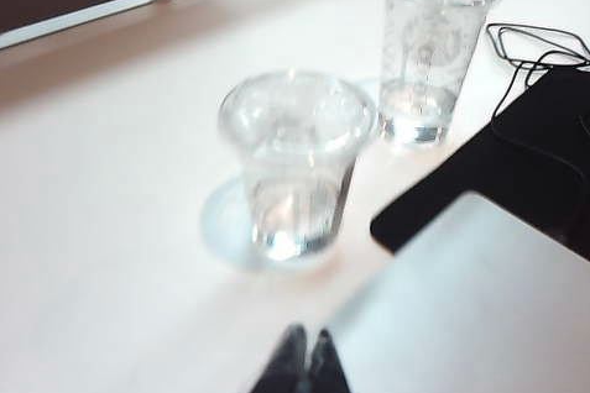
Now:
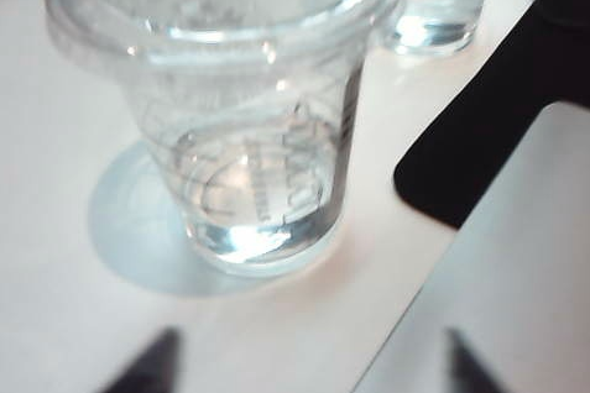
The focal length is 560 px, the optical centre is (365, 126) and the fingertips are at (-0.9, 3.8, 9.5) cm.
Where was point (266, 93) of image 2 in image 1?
[307, 174]
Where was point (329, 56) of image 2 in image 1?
[338, 160]
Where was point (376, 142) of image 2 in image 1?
[366, 201]
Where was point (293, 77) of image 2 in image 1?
[319, 169]
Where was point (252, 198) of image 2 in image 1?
[291, 223]
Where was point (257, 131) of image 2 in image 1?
[299, 187]
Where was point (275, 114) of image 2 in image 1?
[308, 179]
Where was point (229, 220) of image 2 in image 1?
[275, 231]
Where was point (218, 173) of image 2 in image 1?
[275, 205]
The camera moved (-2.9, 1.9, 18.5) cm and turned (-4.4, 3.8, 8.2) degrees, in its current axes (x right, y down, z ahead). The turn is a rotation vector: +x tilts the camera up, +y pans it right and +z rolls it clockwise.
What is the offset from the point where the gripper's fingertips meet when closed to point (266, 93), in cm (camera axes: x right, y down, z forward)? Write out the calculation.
Same point in image 1: (307, 174)
Lens distortion: small
Without the rotation = (307, 174) rotated by (4.4, -3.8, -8.2) degrees = (274, 142)
Shift in y = 142 - 93 = 49 px
Pixels from centre = 142 - 126 = 16 px
Depth = (focal length · move down - pixels from centre · move ahead) / shift = (560 · 1.9 - 16 · 18.5) / 49 = (1064 - 296) / 49 = 768 / 49 = 15.7 cm
Right of the camera = (x - centre x) · depth / focal length = (266 - 365) · 15.7 / 560 = -2.8 cm
Down from the camera = (y - centre y) · depth / focal length = (93 - 126) · 15.7 / 560 = -0.9 cm
From the fingertips = (right, down, depth) - fingertips = (-2.8, -0.9, 15.7) - (-0.9, 3.8, 9.5) = (-1.9, -4.7, 6.2) cm
Is that point where the fingertips would close? no
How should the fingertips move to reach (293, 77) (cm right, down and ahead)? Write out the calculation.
Same point in image 1: (319, 169)
Lens distortion: small
Without the rotation = (319, 169) rotated by (4.4, -3.8, -8.2) degrees = (285, 135)
Shift in y = 135 - 77 = 58 px
Pixels from centre = 135 - 126 = 9 px
Depth = (focal length · move down - pixels from centre · move ahead) / shift = (560 · 1.9 - 9 · 18.5) / 58 = (1064 - 166.5) / 58 = 897.5 / 58 = 15.5 cm
Right of the camera = (x - centre x) · depth / focal length = (293 - 365) · 15.5 / 560 = -2.0 cm
Down from the camera = (y - centre y) · depth / focal length = (77 - 126) · 15.5 / 560 = -1.4 cm
From the fingertips = (right, down, depth) - fingertips = (-2.0, -1.4, 15.5) - (-0.9, 3.8, 9.5) = (-1.1, -5.2, 6.0) cm
Is that point where the fingertips would close? no
